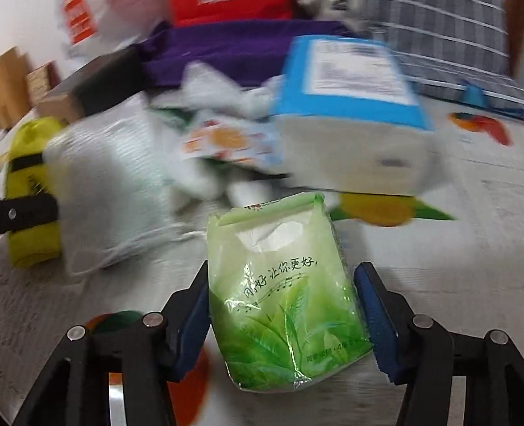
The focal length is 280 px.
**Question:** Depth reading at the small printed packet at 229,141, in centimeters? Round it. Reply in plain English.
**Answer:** It's about 16 cm away.

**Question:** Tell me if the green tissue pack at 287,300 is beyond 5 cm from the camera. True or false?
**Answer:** True.

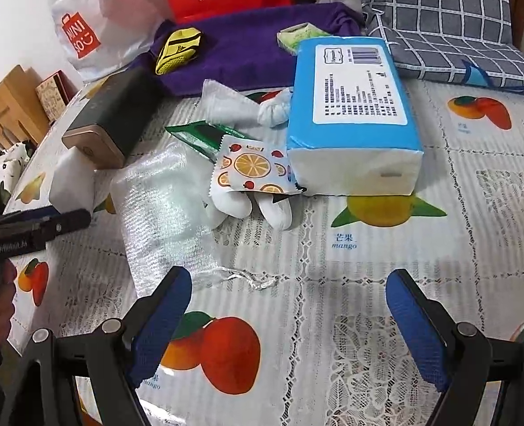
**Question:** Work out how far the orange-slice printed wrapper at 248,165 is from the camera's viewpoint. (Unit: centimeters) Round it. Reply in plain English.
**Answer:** Roughly 19 cm from the viewpoint.

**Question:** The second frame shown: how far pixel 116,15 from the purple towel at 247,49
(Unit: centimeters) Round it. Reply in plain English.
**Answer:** I get 27 cm.

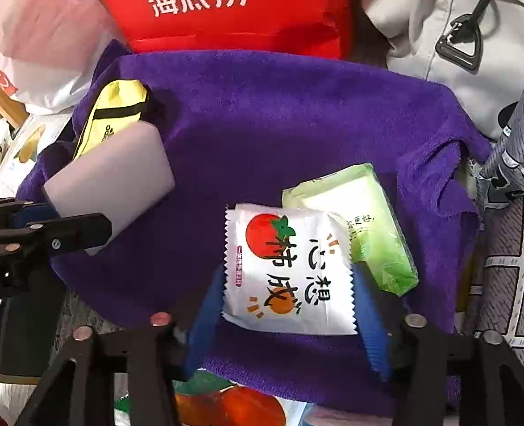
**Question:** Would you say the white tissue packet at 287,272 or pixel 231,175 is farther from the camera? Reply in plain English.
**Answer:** My answer is pixel 231,175.

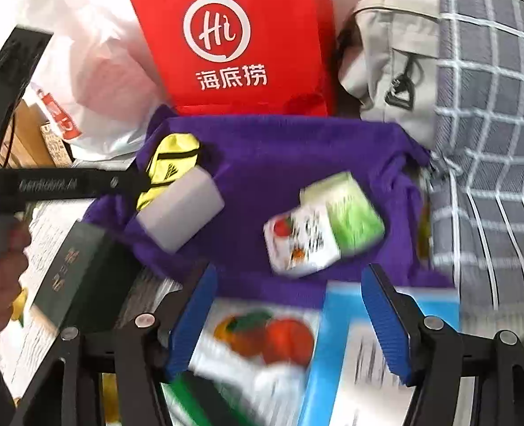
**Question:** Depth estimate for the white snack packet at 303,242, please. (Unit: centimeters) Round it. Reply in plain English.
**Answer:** 23 cm or so.

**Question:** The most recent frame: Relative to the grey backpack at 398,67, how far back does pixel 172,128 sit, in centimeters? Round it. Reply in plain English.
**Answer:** Approximately 14 cm.

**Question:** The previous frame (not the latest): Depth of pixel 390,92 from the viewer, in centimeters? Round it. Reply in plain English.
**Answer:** Depth: 16 cm.

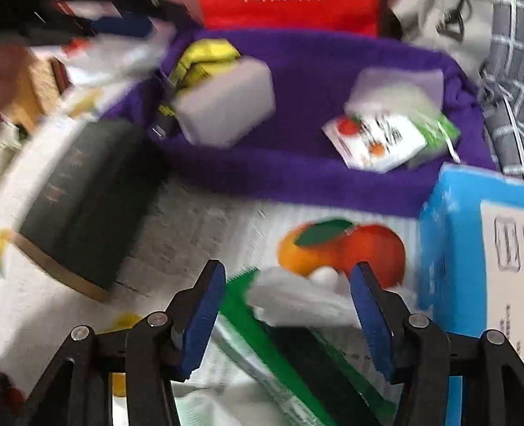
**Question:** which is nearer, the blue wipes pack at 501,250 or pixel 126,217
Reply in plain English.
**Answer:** The blue wipes pack at 501,250 is nearer the lens.

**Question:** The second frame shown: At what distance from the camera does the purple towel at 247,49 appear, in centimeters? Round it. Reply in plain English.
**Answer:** The purple towel at 247,49 sits about 36 cm away.

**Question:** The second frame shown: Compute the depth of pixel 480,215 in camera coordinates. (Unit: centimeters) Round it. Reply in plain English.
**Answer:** It's about 16 cm away.

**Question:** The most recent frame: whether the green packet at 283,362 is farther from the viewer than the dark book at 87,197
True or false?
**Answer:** False.

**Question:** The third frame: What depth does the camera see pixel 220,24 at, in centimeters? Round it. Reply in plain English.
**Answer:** Looks like 18 cm.

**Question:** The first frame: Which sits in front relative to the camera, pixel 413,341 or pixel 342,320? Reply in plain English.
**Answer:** Pixel 413,341 is closest.

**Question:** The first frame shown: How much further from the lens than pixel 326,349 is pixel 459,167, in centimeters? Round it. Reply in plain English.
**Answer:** Estimated 9 cm.

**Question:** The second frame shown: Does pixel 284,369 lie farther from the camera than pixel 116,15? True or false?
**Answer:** False.

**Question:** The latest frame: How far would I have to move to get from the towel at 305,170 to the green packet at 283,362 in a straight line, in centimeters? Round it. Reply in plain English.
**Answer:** Around 11 cm.

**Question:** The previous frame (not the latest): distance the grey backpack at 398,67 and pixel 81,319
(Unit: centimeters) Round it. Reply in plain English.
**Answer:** The distance is about 40 cm.

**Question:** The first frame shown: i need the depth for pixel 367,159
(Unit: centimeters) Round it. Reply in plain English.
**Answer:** About 14 cm from the camera.

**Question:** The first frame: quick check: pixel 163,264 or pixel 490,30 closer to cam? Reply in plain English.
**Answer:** Pixel 163,264 is closest.

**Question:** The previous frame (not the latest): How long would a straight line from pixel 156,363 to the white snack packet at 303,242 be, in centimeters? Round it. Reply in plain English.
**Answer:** Estimated: 18 cm.

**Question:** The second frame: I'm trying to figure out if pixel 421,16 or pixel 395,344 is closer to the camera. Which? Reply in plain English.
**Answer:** That's pixel 395,344.

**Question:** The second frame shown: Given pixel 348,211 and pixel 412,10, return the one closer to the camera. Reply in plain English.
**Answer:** Pixel 348,211 sits closer.

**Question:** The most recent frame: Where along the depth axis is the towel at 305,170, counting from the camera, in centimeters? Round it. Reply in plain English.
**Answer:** It's about 16 cm away.

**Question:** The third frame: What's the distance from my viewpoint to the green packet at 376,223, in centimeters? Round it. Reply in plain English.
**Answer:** Close to 13 cm.

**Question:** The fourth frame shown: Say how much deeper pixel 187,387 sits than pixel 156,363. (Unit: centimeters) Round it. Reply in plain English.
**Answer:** Pixel 187,387 sits 11 cm further back.

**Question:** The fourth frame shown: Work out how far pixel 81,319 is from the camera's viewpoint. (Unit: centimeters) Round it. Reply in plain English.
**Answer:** Close to 20 cm.

